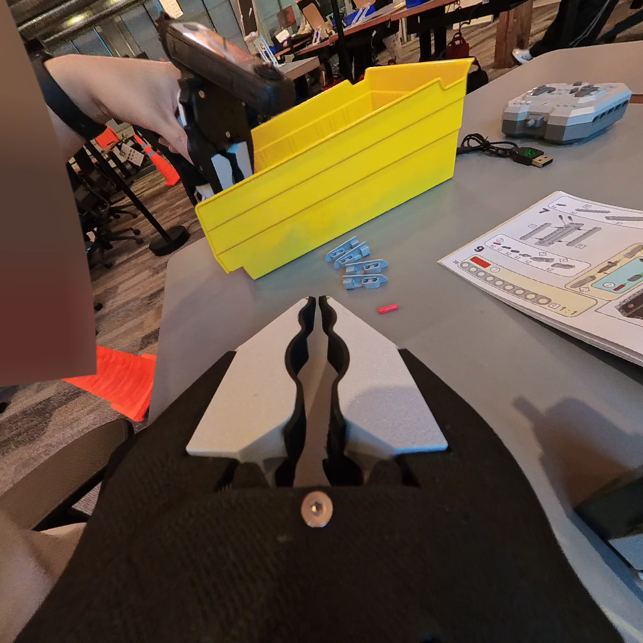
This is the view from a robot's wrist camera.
Order the spot at 590,478 and the spot at 161,254 by distance to the camera: which is closest?

The spot at 590,478.

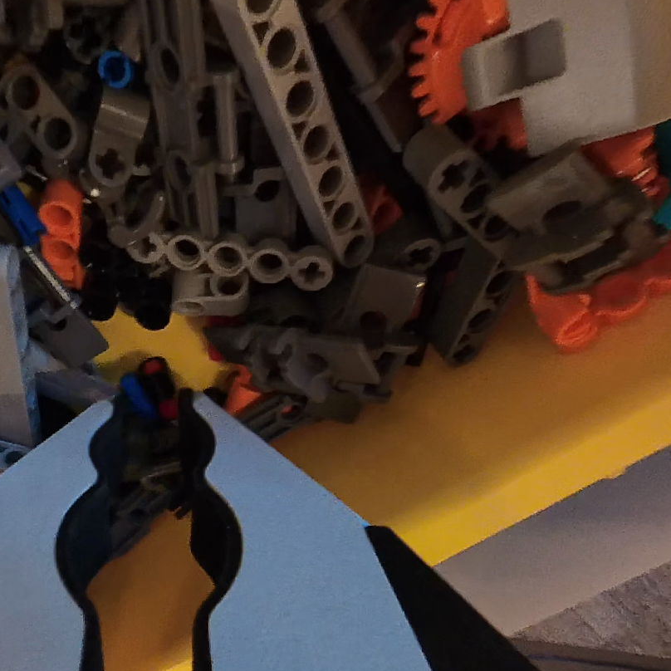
Order the spot at 452,154 and the spot at 519,593 by distance to the camera: which is closest?

The spot at 452,154.

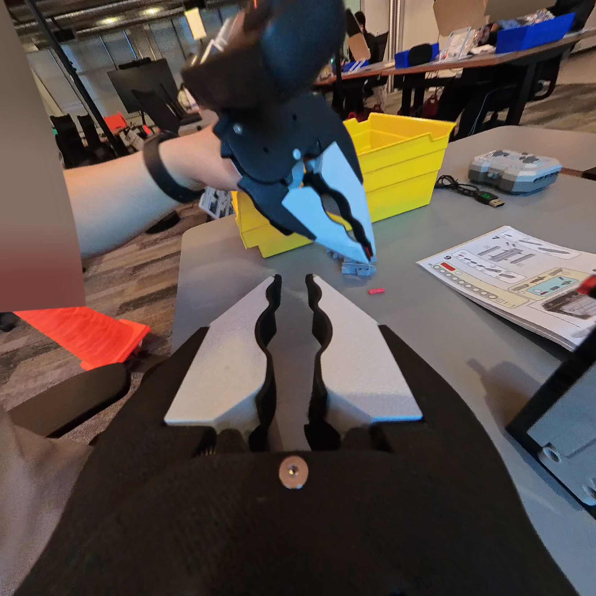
Order the spot at 133,340 and the spot at 363,65 by distance to the camera: which is closest?

The spot at 133,340.

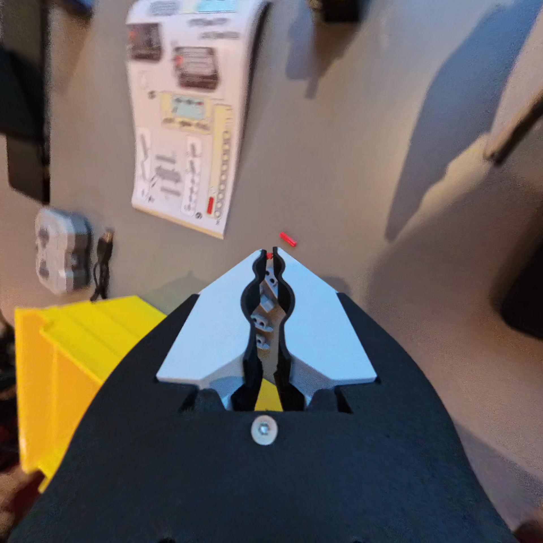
Order the spot at 112,10 and the spot at 60,343 by distance to the camera: which is closest?

The spot at 60,343.

